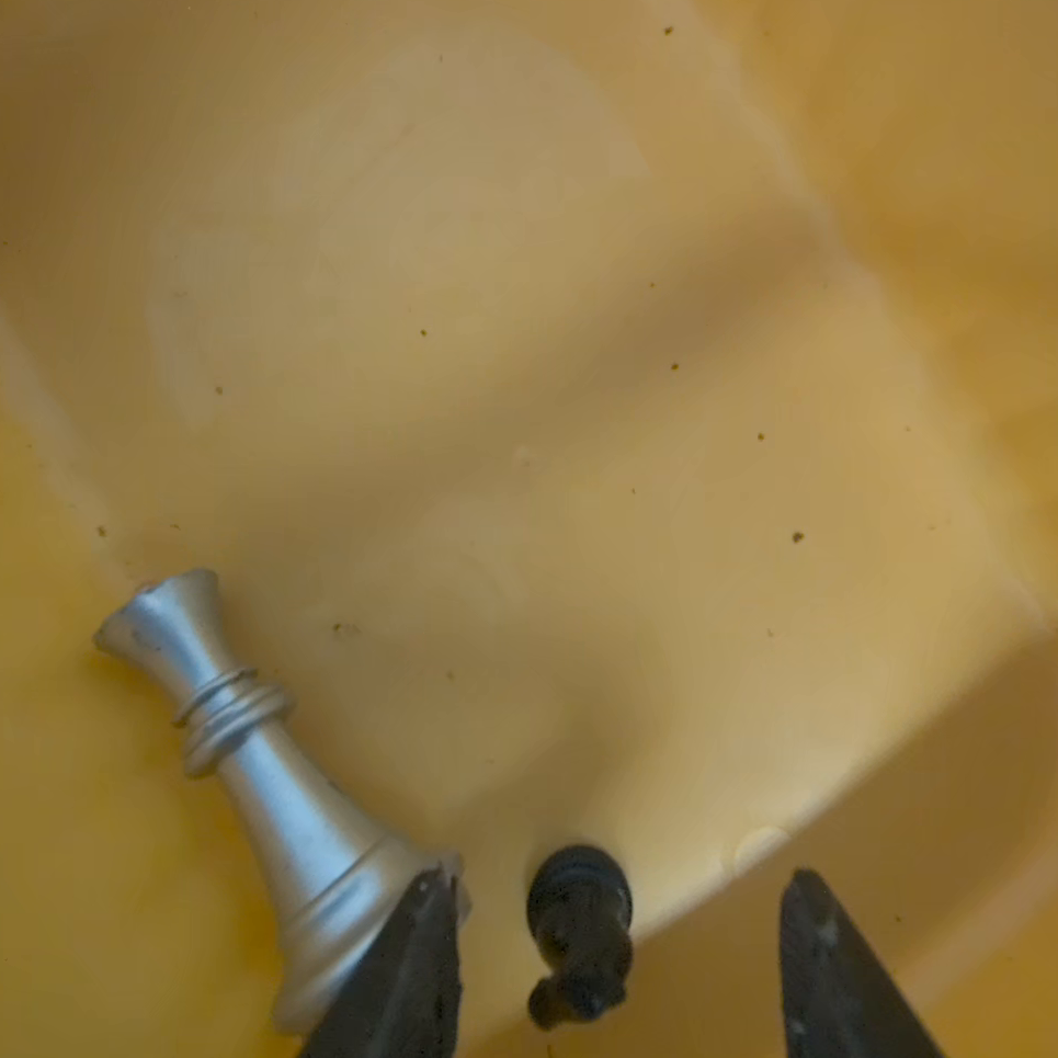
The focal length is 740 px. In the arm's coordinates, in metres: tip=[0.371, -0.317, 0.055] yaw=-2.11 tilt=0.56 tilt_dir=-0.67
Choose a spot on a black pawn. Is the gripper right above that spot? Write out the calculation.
Black pawn: at (579, 936)
Where the gripper would land: (579, 822)
Offset right in the image ≈ -0.001 m
Offset up in the image ≈ -0.011 m
Image right, in the arm's axes = (cos(yaw), sin(yaw)) = (cos(-2.11), sin(-2.11)) = (-0.513, -0.858)
Image up, in the arm's axes = (-sin(yaw), cos(yaw)) = (0.858, -0.513)
Move = offset right × image right + offset up × image up = -0.001 × (-0.513, -0.858) + (-0.011) × (0.858, -0.513) = (-0.009, 0.007) m
Target = tip + move = (0.371, -0.317) + (-0.009, 0.007) = (0.362, -0.310) m
Distance to move = √((-0.009)² + 0.007²) = 0.011 m
Lined up (within 0.02 m)? 0.011 < 0.02, so yes
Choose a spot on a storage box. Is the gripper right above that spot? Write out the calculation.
Storage box: at (762, 167)
Where the gripper would land: (579, 822)
Offset right in the image ≈ 0.032 m
Offset up in the image ≈ 0.104 m
Image right, in the arm's axes = (cos(yaw), sin(yaw)) = (cos(-2.11), sin(-2.11)) = (-0.513, -0.858)
Image up, in the arm's axes = (-sin(yaw), cos(yaw)) = (0.858, -0.513)
Move = offset right × image right + offset up × image up = 0.032 × (-0.513, -0.858) + 0.104 × (0.858, -0.513) = (0.073, -0.081) m
Target = tip + move = (0.371, -0.317) + (0.073, -0.081) = (0.444, -0.398) m
Distance to move = √(0.073² + (-0.081)²) = 0.109 m
Lined up (within 0.02 m)? 0.109 ≥ 0.02, so no
